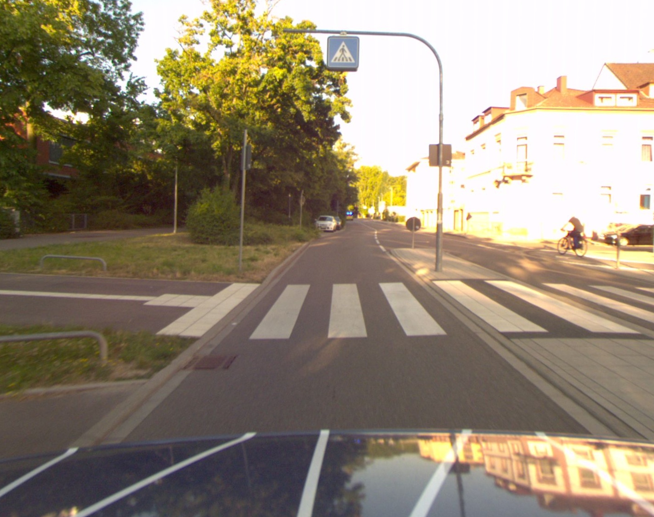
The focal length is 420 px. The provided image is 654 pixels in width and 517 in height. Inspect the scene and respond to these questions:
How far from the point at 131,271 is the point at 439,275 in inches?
306

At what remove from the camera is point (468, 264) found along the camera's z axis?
1314 centimetres

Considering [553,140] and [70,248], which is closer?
[70,248]

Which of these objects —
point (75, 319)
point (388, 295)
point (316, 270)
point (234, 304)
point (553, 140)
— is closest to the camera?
point (75, 319)

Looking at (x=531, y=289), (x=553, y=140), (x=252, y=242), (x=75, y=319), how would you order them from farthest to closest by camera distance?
(x=553, y=140), (x=252, y=242), (x=531, y=289), (x=75, y=319)

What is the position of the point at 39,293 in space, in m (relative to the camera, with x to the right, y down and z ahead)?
(-5.66, 0.65, 8.35)

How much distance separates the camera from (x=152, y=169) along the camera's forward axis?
3611 cm

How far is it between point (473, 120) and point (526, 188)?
12.4 metres

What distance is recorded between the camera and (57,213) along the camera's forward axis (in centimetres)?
2407

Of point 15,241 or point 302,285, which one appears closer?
point 302,285

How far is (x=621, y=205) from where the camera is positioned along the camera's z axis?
98.7 feet

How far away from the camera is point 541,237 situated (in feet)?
99.9

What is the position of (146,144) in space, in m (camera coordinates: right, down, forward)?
(-8.00, -5.08, 18.22)

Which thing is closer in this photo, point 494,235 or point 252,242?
point 252,242

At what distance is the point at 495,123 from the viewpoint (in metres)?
33.7

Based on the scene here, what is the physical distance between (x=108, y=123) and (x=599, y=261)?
28369mm

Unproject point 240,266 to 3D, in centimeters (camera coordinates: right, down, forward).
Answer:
(-248, 20, 1214)

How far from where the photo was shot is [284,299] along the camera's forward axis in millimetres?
8553

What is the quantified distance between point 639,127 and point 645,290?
26.9 meters

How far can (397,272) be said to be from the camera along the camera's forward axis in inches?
455

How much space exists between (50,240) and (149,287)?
13640 mm

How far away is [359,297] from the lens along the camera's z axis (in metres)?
8.53

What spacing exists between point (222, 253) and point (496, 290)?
9553 millimetres
